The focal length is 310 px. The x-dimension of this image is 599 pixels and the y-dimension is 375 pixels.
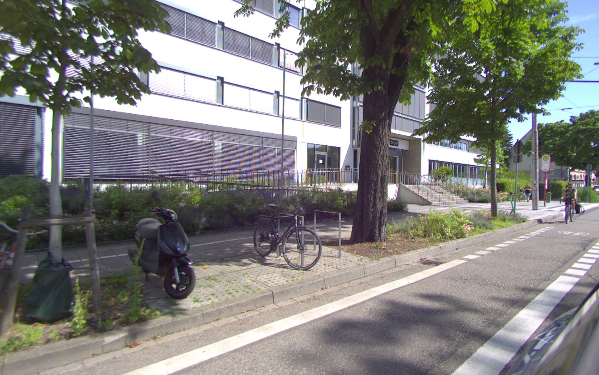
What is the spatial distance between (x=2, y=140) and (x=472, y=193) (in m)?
28.4

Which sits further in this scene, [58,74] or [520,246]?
[520,246]

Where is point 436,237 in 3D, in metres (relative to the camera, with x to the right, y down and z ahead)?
(3.68, 1.35, 8.08)

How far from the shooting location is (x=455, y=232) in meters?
8.83

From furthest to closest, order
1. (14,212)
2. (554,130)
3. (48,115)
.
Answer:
(554,130) → (48,115) → (14,212)

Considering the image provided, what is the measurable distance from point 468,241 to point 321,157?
795 inches

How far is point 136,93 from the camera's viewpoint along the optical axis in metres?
4.64

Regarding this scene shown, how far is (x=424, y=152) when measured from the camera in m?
32.0

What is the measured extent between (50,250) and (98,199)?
1849 mm

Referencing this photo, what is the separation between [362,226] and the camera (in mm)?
7176

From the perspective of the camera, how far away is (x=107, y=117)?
14.1 m

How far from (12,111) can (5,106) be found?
250mm

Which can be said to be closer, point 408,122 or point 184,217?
point 184,217

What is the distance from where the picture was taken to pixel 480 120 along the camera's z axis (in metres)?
12.5

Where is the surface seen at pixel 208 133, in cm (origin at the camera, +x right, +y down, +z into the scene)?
(-481, -270, 1720)

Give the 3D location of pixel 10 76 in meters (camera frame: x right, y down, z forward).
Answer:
(-2.80, -1.01, 3.04)

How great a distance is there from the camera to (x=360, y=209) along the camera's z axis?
7.17 m

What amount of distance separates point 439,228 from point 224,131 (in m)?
12.7

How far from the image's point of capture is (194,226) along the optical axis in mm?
8578

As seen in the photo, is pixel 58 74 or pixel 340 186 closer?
pixel 58 74

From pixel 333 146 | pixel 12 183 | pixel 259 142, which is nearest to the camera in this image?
pixel 12 183

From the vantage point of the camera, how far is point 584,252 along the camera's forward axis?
280 inches

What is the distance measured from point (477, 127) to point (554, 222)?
5609 mm
